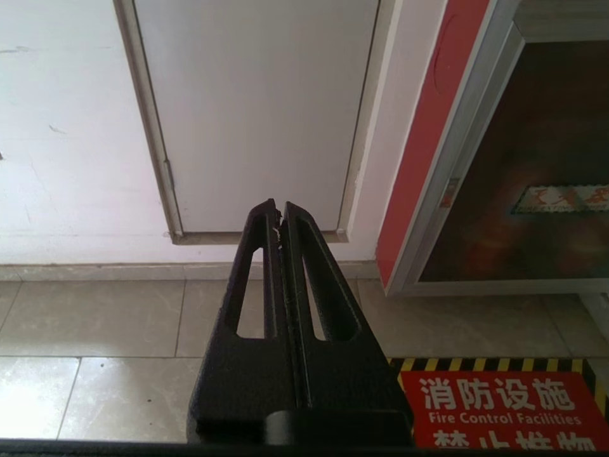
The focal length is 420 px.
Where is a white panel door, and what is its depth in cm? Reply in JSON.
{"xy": [254, 114], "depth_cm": 103.5}
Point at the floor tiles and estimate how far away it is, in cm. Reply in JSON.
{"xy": [26, 317], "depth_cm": 139.2}
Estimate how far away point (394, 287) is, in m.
1.19
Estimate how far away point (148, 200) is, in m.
1.21
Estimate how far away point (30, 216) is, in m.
1.27
